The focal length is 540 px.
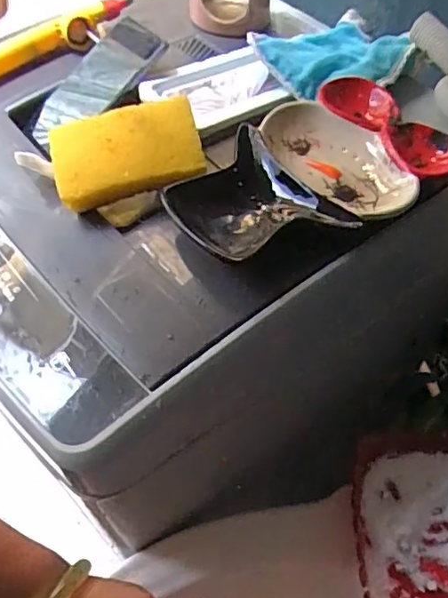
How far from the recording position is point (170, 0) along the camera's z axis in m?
0.796

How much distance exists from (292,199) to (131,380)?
19.5cm

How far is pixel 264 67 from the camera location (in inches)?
23.32

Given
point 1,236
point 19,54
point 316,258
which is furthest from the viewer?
point 19,54

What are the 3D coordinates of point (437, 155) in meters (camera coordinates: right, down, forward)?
(0.191, -0.127, 0.479)

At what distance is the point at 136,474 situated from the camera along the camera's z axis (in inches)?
16.28

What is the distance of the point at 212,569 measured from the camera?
52.4 centimetres

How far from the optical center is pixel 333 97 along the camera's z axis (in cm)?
56.0

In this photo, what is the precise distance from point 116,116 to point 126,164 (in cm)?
6.0

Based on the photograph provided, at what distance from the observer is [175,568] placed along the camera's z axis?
0.508 m

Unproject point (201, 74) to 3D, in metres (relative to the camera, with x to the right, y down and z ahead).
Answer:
(-0.022, -0.239, 0.615)

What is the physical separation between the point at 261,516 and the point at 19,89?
53.6cm

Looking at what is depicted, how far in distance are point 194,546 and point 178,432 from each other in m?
0.189

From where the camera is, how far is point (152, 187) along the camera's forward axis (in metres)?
0.486

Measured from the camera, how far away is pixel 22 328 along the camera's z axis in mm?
453

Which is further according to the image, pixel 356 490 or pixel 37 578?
pixel 356 490

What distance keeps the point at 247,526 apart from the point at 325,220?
317 mm

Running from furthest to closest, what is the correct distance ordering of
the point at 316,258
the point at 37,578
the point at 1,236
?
the point at 1,236
the point at 316,258
the point at 37,578

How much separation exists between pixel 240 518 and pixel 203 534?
41 millimetres

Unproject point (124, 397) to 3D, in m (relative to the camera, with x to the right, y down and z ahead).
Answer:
(-0.071, 0.072, 0.394)

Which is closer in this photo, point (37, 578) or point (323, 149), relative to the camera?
point (37, 578)

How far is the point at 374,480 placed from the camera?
52.8 centimetres

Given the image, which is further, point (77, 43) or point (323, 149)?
point (77, 43)
